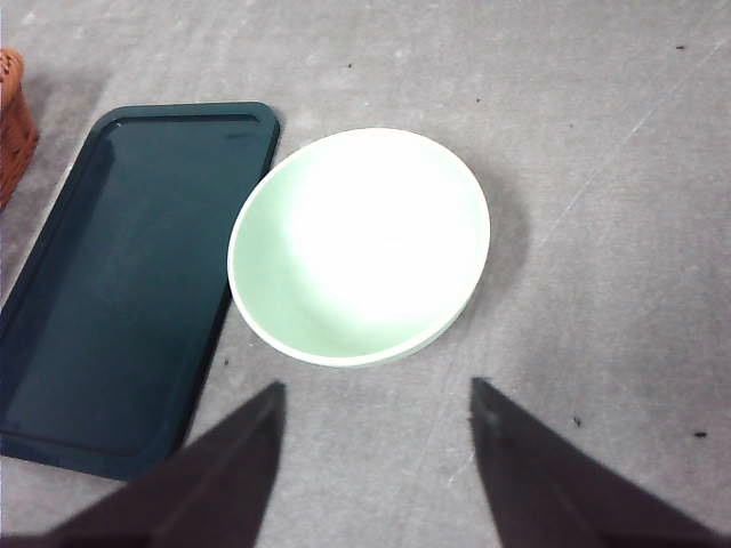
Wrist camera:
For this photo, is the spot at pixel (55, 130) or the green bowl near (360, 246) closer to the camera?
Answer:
green bowl near (360, 246)
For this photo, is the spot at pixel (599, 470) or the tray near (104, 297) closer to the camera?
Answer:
spot at pixel (599, 470)
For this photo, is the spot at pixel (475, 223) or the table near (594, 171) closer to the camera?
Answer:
spot at pixel (475, 223)
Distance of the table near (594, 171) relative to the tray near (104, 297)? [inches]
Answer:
12.6
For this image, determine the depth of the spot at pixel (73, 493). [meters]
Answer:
0.291
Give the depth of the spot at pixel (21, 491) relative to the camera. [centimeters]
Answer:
29.9
